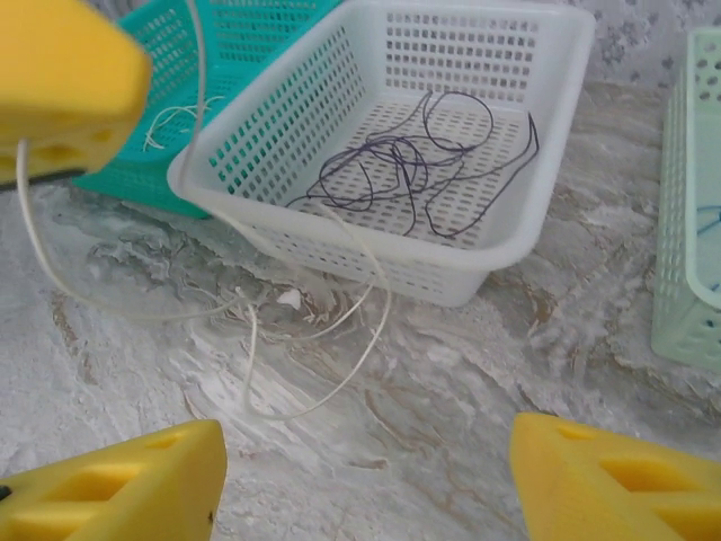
Question: Relative to the camera, is point x=353, y=175 nearer than the white basket located at x=558, y=124? Return JSON.
Answer: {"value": false}

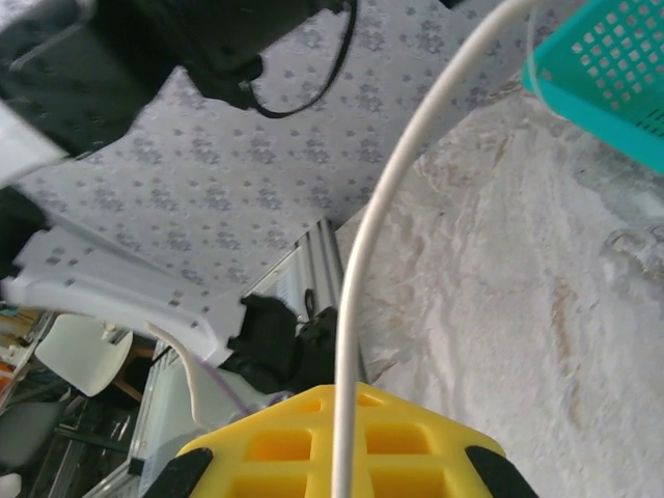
Question: Relative to the camera, is point x=343, y=214 nearer than the teal basket located at x=612, y=73? Return JSON.
Answer: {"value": false}

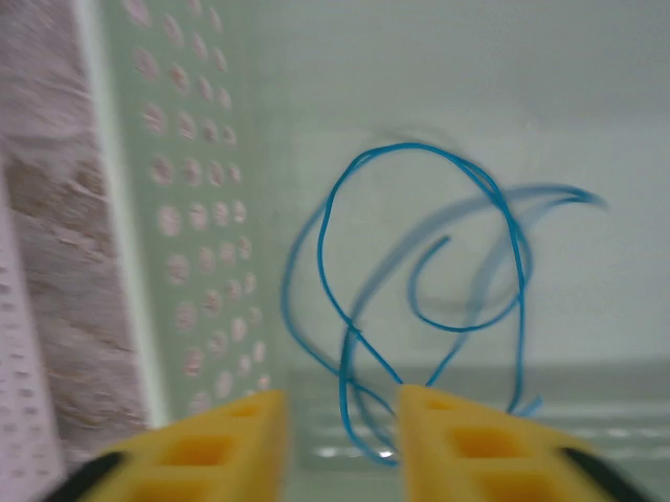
Question: Relative to the camera, is point x=319, y=66 nearer than point x=46, y=187? Return JSON.
Answer: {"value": true}

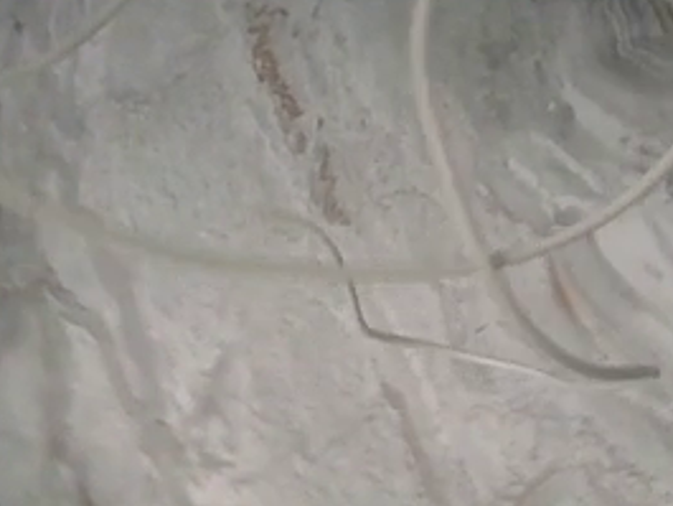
Question: Relative to the camera, is point x=36, y=443 nearer than point x=450, y=8? Return JSON.
Answer: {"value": false}

